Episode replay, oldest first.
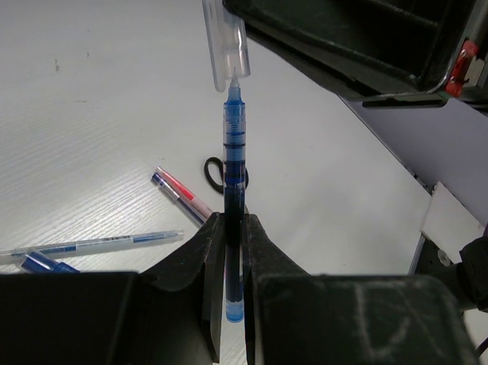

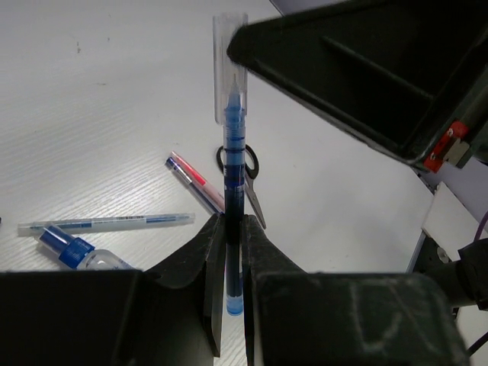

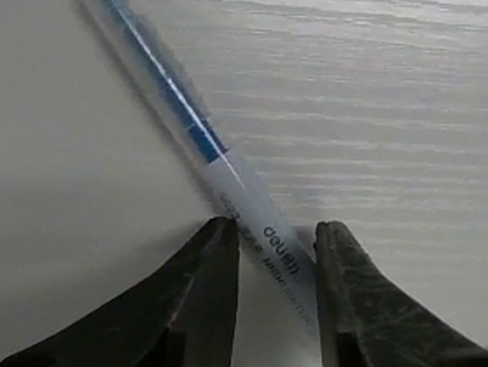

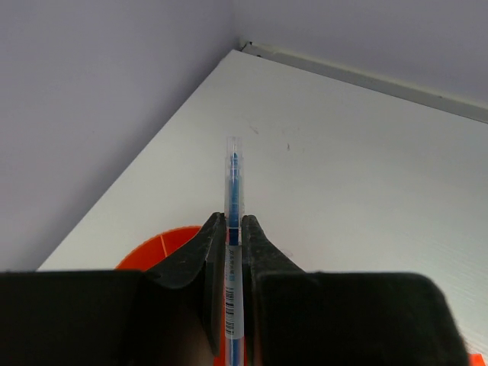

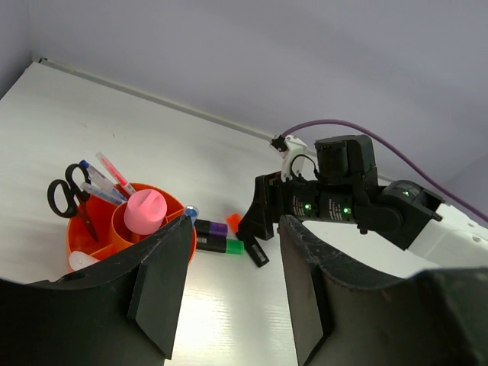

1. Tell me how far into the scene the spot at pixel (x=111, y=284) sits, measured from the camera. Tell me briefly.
6.5 centimeters.
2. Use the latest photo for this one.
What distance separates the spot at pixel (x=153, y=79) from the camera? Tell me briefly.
I'd say 67.9 centimeters.
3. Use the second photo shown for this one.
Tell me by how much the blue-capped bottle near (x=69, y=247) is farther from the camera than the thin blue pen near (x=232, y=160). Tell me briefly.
Just about 9.5 centimeters.
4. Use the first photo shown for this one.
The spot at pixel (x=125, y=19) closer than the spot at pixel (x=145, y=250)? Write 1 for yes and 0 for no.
0
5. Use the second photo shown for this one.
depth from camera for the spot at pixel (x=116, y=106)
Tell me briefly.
It's about 33.5 centimeters away.
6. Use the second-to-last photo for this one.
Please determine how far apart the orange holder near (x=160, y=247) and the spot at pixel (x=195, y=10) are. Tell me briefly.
35.0 centimeters
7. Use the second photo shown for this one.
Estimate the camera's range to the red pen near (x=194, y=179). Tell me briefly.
Approximately 34.0 centimeters.
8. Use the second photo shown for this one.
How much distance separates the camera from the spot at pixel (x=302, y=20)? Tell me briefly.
11.3 centimeters.
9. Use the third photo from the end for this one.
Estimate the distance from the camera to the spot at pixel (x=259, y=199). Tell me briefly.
Roughly 15.2 centimeters from the viewpoint.
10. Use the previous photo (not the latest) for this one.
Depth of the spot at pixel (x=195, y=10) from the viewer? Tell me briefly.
The spot at pixel (x=195, y=10) sits about 42.3 centimeters away.
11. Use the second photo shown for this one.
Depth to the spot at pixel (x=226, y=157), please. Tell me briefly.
It's about 14.0 centimeters away.
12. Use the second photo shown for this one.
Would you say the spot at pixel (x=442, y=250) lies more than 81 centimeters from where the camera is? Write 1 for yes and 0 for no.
0
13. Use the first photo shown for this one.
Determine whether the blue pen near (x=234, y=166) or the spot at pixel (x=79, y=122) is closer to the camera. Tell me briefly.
Going with the blue pen near (x=234, y=166).
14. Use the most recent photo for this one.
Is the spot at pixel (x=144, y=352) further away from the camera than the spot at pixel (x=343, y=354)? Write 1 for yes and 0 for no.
1
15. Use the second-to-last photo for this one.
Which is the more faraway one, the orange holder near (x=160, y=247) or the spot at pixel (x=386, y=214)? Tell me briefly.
The spot at pixel (x=386, y=214) is the farther one.
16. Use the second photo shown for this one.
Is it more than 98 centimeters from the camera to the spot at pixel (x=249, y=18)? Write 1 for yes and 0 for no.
0
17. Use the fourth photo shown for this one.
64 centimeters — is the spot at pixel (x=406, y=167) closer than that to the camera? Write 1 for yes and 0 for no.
1
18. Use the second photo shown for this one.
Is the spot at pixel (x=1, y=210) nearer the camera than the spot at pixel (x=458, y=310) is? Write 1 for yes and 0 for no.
1
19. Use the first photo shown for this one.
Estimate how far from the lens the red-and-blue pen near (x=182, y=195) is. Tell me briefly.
The depth is 34.6 centimeters.
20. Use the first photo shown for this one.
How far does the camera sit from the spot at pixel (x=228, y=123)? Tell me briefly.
It's roughly 13.4 centimeters from the lens.
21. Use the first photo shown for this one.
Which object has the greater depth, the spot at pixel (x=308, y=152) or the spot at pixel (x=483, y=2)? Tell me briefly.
The spot at pixel (x=308, y=152), it's more distant.
